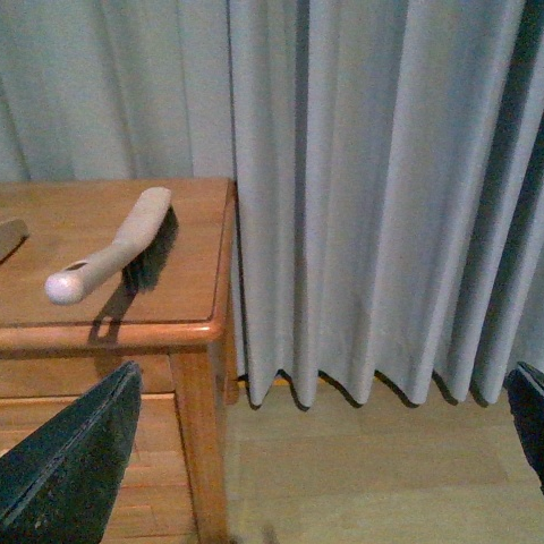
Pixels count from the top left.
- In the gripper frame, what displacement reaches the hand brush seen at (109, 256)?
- Left by 14.4 cm; down by 9.2 cm; forward by 23.3 cm.
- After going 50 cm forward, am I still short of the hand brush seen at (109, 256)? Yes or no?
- No.
